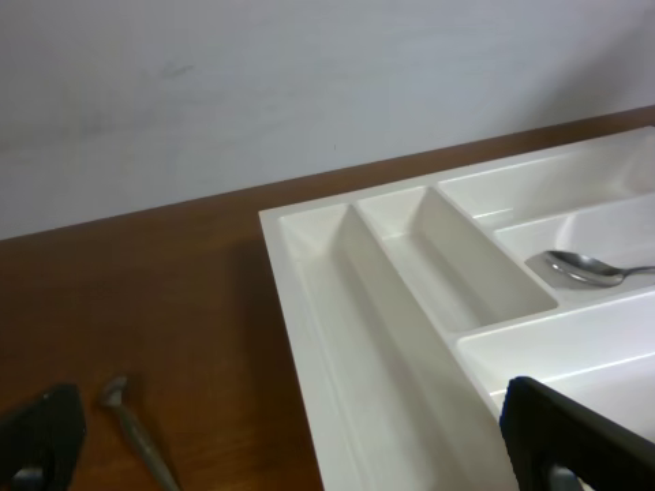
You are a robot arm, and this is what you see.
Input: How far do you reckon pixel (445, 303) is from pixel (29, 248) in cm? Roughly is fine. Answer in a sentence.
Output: Measured point to point, pixel (445, 303) and pixel (29, 248) are 50 cm apart.
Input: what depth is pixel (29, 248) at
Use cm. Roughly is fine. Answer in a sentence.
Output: The camera sees pixel (29, 248) at a depth of 53 cm.
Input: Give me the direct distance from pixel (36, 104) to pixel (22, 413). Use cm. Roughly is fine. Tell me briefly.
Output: Straight-line distance, pixel (36, 104) to pixel (22, 413): 55 cm.
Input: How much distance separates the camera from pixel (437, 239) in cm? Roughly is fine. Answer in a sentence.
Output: The estimated depth of pixel (437, 239) from the camera is 44 cm.
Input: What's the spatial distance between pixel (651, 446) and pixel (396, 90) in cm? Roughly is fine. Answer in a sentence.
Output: Measured in 3D, the distance from pixel (651, 446) to pixel (396, 90) is 58 cm.
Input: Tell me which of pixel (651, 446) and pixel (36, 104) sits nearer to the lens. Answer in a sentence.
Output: Out of pixel (651, 446) and pixel (36, 104), closest to the camera is pixel (651, 446).
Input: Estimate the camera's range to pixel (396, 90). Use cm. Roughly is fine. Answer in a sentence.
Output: Pixel (396, 90) has a depth from the camera of 60 cm.
